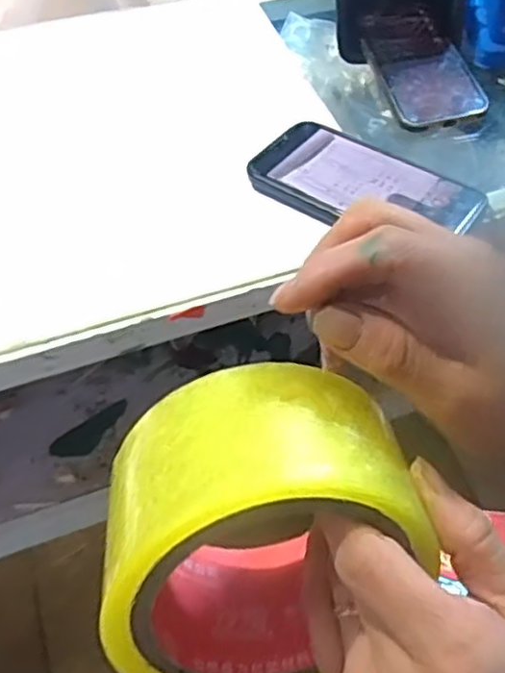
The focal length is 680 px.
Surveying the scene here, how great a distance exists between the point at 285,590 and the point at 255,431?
0.274ft

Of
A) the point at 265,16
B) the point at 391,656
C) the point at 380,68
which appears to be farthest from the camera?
the point at 265,16

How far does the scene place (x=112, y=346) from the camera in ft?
1.39

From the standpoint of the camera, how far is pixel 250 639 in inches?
10.04

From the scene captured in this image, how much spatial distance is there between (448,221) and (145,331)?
0.661 ft

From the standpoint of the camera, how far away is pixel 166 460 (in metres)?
0.21

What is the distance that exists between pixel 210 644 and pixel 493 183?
46.8 centimetres

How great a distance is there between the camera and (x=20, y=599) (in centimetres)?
118.4

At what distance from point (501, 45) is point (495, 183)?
0.395 feet

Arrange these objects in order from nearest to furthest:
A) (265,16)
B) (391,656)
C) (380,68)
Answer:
1. (391,656)
2. (380,68)
3. (265,16)

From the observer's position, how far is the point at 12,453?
1.855 feet

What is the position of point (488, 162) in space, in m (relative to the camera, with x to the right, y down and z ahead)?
(0.209, -0.154, 0.567)

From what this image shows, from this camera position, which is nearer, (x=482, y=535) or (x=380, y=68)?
(x=482, y=535)

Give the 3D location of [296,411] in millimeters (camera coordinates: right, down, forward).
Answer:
(15, 22, 217)

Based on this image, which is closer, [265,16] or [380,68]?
[380,68]

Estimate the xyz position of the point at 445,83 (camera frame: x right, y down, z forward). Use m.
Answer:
(0.154, -0.202, 0.505)

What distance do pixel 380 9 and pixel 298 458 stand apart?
0.49m

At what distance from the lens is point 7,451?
0.57 m

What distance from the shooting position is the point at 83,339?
419 mm

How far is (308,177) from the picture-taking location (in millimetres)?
460

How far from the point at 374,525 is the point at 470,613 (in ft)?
0.11

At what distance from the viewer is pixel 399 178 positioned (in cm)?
45.0
